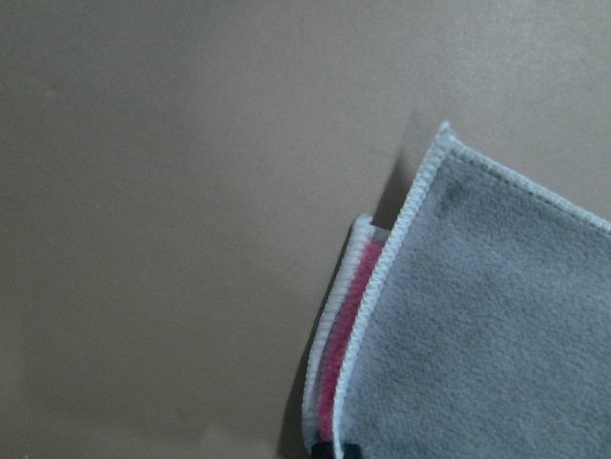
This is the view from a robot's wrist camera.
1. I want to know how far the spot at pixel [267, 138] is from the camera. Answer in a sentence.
The distance between the lens and the spot at pixel [267, 138] is 0.167 m.
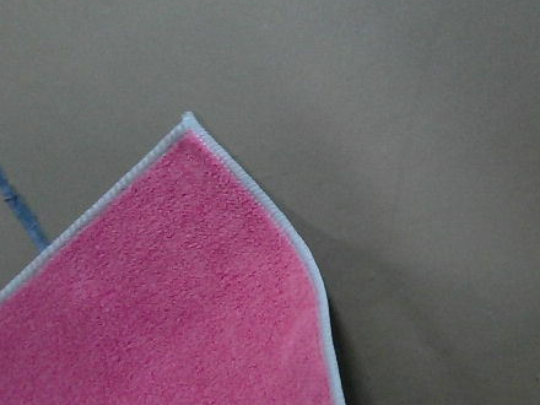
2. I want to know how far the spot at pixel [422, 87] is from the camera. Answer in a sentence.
The distance between the lens and the spot at pixel [422, 87] is 0.272 m.
